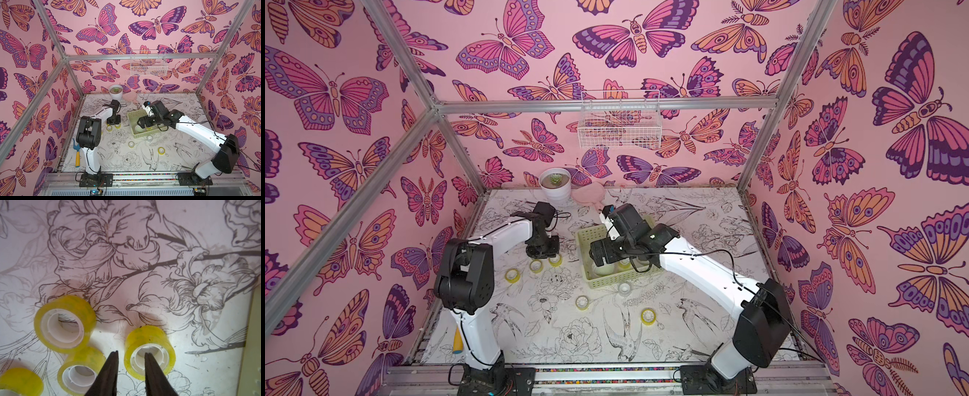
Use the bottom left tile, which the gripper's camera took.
the yellow roll seen at [149, 335]–the spot at pixel [7, 287] distance (cm)	13.2
the yellow roll seen at [149, 335] distance from lens (cm)	9.6
the spot at pixel [146, 281] z distance from camera (cm)	9.7
range to the spot at pixel [213, 356] (cm)	12.0
the spot at pixel [141, 372] camera range (cm)	9.8
camera depth of the spot at pixel [114, 292] (cm)	10.0
